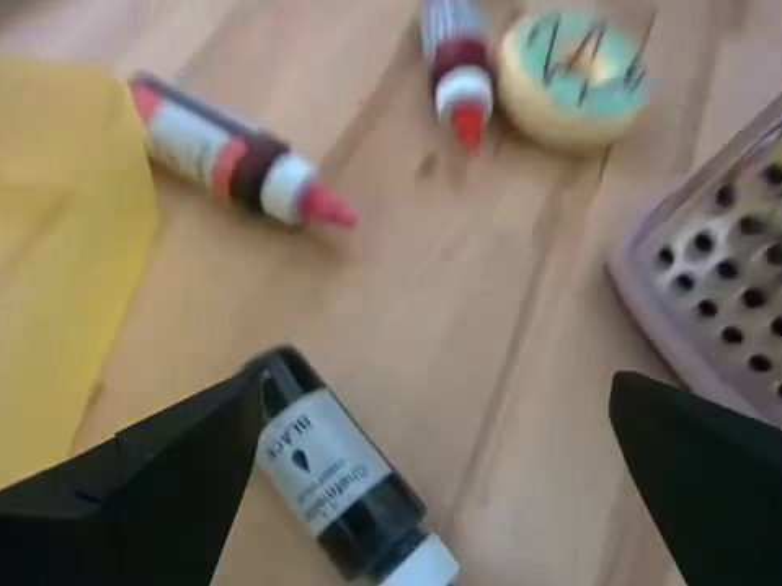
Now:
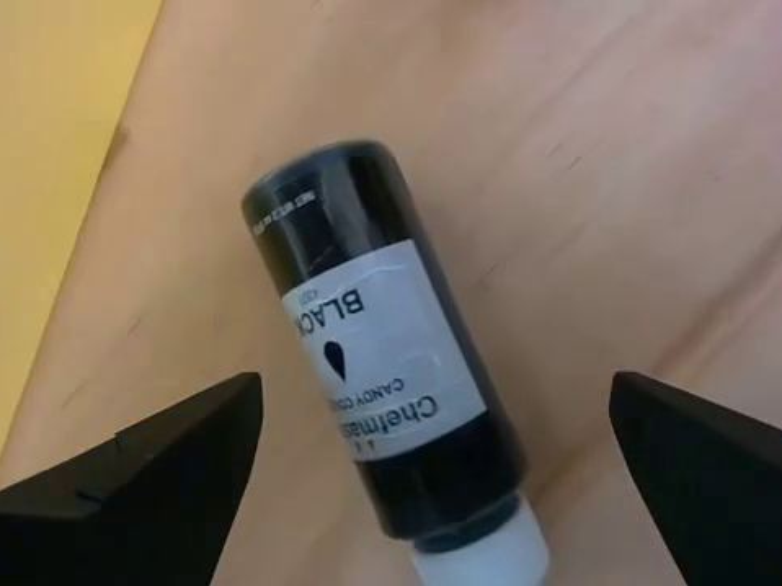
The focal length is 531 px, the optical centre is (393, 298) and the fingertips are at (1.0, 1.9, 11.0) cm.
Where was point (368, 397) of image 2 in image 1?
[326, 474]
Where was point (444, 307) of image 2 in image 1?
[353, 422]
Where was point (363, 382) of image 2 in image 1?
[321, 467]
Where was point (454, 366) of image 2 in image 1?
[368, 450]
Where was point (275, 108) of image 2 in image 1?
[209, 352]
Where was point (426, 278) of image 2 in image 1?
[339, 405]
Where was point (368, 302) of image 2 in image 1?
[312, 420]
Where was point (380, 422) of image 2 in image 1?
[336, 488]
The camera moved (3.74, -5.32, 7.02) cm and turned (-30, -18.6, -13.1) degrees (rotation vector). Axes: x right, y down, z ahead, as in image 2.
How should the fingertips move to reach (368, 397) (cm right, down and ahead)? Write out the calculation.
Same point in image 1: (326, 474)
Lens distortion: small
With the camera's turn undone = (326, 474) rotated by (30, 18.6, 13.1) degrees = (497, 189)
Parallax in y = 189 − 397 = -208 px
Pixels from centre = 189 − 298 = -109 px
Depth = (focal length × move down − pixels from centre × move ahead) ÷ parallax = (531 × (-5.32) − (-109) × 7.02) ÷ (-208) = (-2824.92 − (-765.18)) ÷ (-208) = -2059.74 ÷ (-208) = 9.9 cm
Right of the camera = (x − centre x) × depth ÷ focal length = (368 − 393) × 9.9 ÷ 531 = -0.5 cm
Down from the camera = (y − centre y) × depth ÷ focal length = (397 − 298) × 9.9 ÷ 531 = 1.8 cm
Offset = (right, down, depth) − fingertips = (-0.5, 1.8, 9.9) − (1.0, 1.9, 11.0) = (-1.5, -0.1, -1.1) cm
If I closed now, would that point be between the fingertips? yes
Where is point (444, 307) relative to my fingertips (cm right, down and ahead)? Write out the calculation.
Same point in image 1: (353, 422)
Lens distortion: small
With the camera's turn undone = (353, 422) rotated by (30, 18.6, 13.1) degrees = (537, 145)
Parallax in y = 145 − 307 = -162 px
Pixels from centre = 145 − 298 = -153 px
Depth = (focal length × move down − pixels from centre × move ahead) ÷ parallax = (531 × (-5.32) − (-153) × 7.02) ÷ (-162) = (-2824.92 − (-1074.06)) ÷ (-162) = -1750.86 ÷ (-162) = 10.8 cm
Right of the camera = (x − centre x) × depth ÷ focal length = (444 − 393) × 10.8 ÷ 531 = 1.0 cm
Down from the camera = (y − centre y) × depth ÷ focal length = (307 − 298) × 10.8 ÷ 531 = 0.2 cm
Offset = (right, down, depth) − fingertips = (1.0, 0.2, 10.8) − (1.0, 1.9, 11.0) = (0.0, -1.7, -0.2) cm
If I closed now, would that point be between the fingertips? maybe
